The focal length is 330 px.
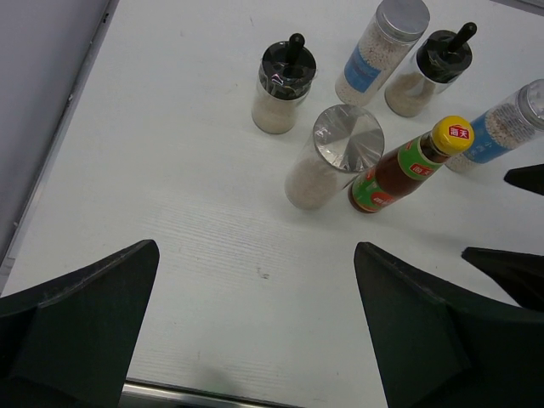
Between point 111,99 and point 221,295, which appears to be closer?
point 221,295

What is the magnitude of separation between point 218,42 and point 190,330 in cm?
39.4

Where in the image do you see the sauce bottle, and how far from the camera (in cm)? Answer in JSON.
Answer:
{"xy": [408, 166], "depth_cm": 31.9}

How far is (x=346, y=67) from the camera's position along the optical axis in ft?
1.456

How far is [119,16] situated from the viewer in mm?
466

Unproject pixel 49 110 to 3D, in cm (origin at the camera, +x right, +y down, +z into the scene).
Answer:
(-29.1, -13.3, 43.8)

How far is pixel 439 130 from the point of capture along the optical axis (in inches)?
10.81

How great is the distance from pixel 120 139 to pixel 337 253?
0.314 m

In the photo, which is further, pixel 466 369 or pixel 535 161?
pixel 535 161

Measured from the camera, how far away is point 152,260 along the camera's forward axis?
14.2 cm

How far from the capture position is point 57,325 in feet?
0.254

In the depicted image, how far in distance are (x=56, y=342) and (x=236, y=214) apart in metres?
0.343

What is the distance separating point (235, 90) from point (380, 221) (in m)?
0.269

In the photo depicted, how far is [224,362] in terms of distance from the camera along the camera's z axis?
1.229 feet

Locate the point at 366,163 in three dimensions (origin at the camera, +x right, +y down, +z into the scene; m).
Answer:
(0.088, -0.041, 0.294)

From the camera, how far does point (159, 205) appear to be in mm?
408

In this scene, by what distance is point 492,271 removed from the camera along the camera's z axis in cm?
25.3

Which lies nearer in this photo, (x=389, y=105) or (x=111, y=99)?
(x=111, y=99)
